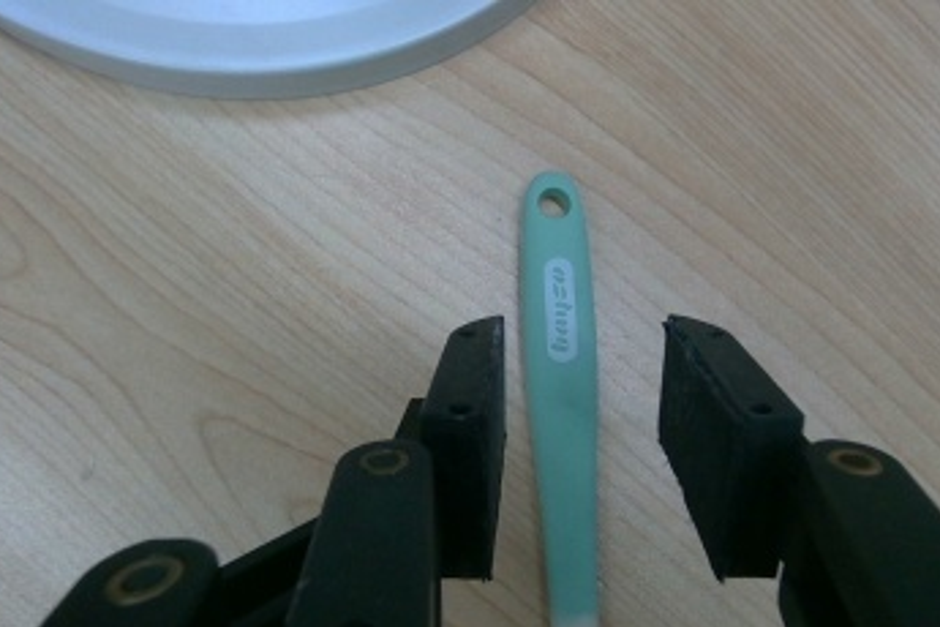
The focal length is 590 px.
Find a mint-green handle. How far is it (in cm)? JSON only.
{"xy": [559, 320], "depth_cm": 14.1}
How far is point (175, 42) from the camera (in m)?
0.135
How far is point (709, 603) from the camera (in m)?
0.145
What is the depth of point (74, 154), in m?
0.140
